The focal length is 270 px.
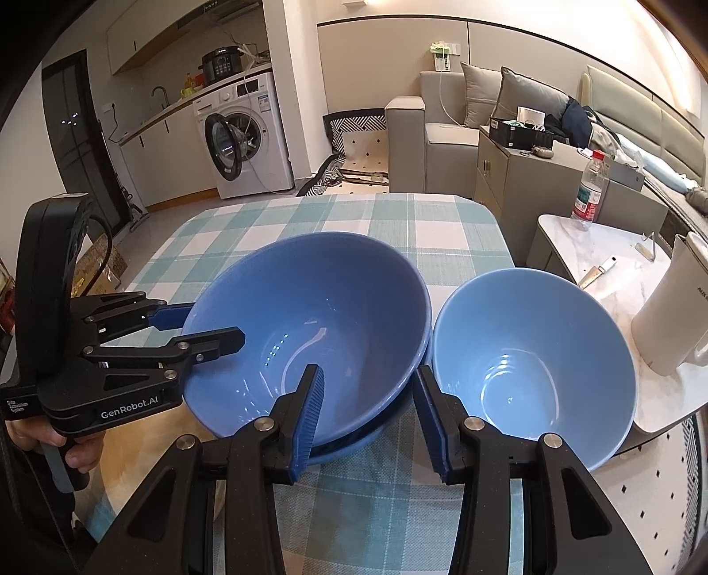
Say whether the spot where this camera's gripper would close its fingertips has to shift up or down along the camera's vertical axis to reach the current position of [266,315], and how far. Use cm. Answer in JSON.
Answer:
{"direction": "up", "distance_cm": 2.9}

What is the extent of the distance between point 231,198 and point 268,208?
61.40 inches

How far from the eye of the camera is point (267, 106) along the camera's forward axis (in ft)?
3.897

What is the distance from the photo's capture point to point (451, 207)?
44.5 cm

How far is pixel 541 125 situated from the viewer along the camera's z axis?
567 mm

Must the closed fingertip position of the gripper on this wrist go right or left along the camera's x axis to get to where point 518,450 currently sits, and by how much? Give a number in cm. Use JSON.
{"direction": "right", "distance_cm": 4.7}

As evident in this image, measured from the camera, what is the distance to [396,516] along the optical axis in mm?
160

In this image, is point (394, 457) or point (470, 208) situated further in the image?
point (470, 208)

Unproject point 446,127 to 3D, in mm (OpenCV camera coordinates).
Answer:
(470, -1055, 1303)

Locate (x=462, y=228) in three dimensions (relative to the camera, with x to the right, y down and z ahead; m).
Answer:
(0.151, -0.123, 0.400)

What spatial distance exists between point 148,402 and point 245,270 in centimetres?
13.7

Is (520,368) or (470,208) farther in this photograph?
(470,208)

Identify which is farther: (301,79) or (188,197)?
(188,197)

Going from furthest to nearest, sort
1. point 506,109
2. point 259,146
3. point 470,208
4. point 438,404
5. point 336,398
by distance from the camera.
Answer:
point 259,146 → point 506,109 → point 470,208 → point 336,398 → point 438,404

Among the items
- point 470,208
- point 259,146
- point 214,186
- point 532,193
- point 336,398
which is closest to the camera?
point 336,398

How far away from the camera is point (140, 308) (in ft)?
0.482

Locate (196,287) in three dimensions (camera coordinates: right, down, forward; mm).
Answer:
(-267, -29, 364)

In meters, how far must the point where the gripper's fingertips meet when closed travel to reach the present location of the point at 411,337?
0.047

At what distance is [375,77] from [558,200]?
1.600m

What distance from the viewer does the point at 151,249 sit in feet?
4.773

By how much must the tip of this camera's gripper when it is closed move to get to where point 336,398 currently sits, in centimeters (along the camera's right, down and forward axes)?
(-2.4, 3.2, 6.3)

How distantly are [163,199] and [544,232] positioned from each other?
9.231 ft

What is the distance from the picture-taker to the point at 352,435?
0.387 ft

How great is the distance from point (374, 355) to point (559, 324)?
167 millimetres

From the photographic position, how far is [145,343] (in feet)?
0.964

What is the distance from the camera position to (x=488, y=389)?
0.677 ft

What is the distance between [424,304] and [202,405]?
14.8 centimetres
